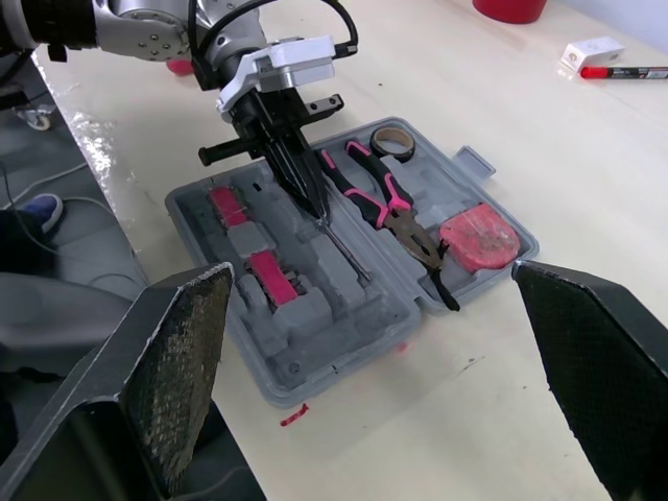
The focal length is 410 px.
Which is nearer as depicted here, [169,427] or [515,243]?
[169,427]

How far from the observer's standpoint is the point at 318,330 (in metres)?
0.268

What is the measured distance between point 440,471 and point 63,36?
0.397 meters

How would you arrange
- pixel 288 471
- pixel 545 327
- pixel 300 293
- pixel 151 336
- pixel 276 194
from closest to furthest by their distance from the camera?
pixel 151 336
pixel 545 327
pixel 288 471
pixel 300 293
pixel 276 194

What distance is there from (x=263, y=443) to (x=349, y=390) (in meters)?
0.059

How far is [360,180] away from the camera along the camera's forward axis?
1.172 feet

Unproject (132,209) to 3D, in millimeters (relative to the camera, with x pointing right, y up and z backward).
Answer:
(-170, 37, -336)

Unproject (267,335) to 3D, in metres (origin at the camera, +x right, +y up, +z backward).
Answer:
(-0.043, -0.052, -0.259)

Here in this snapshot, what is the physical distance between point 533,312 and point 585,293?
0.022m

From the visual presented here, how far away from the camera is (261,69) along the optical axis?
259 millimetres

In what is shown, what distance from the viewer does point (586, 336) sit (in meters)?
0.074

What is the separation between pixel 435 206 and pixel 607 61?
43.3cm

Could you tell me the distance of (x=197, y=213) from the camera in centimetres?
31.9

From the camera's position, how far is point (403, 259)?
304 mm

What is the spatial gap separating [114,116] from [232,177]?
0.178m

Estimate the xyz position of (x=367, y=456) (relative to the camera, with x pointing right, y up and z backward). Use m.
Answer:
(0.019, -0.118, -0.234)

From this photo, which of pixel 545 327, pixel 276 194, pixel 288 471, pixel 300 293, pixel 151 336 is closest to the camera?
pixel 151 336

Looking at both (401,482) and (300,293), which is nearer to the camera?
(401,482)

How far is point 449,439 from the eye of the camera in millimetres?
244

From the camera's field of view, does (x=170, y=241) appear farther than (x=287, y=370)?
Yes

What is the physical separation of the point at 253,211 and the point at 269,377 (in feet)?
0.457

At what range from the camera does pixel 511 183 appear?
39.5cm

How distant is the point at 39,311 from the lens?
14.62 inches
